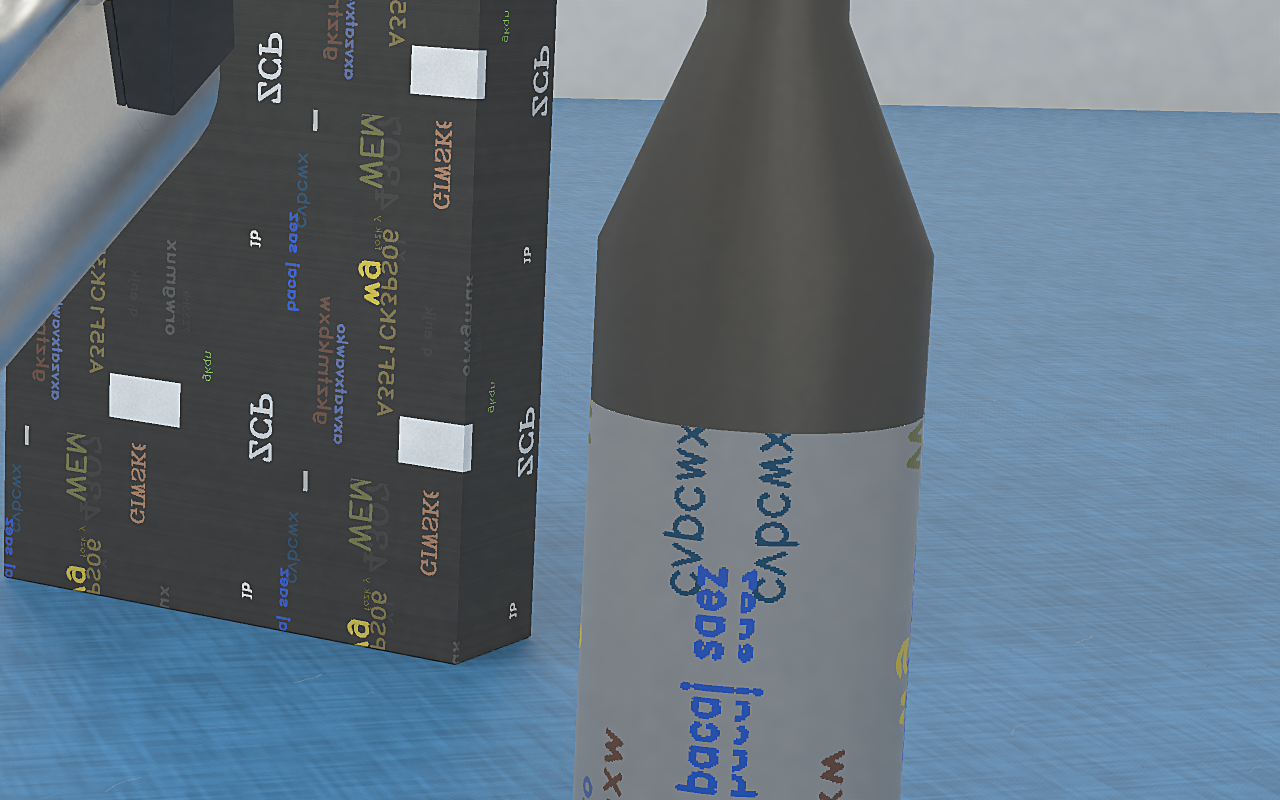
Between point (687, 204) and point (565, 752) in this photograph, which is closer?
point (687, 204)

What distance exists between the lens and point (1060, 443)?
1.492m

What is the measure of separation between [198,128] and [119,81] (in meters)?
0.069

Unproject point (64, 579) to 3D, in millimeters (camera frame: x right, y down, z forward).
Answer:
(-213, 67, 1089)

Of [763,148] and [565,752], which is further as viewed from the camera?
[565,752]

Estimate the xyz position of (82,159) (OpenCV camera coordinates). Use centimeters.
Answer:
(-9.4, -4.0, 49.5)

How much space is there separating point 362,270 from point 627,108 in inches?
108.82

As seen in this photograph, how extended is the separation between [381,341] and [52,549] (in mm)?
172

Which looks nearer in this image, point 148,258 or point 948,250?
point 148,258

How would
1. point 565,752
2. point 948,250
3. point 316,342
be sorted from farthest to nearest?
point 948,250, point 316,342, point 565,752

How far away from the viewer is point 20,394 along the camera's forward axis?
1.089 meters

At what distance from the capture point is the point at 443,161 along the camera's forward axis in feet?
3.232

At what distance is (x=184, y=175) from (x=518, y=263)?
0.415 ft

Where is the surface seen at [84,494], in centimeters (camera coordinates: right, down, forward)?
(-20.4, 3.5, 108.0)

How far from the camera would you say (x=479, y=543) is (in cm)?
101.2

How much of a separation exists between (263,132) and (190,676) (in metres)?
0.190

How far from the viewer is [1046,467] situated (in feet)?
4.675

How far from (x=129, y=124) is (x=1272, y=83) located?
3.912m

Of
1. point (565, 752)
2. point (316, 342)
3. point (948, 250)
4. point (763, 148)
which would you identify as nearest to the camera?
point (763, 148)

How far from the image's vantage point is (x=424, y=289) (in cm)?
99.5

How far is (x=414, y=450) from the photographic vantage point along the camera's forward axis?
1.006 meters

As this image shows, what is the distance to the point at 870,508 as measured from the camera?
0.644 metres

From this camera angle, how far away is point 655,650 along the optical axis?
25.43 inches
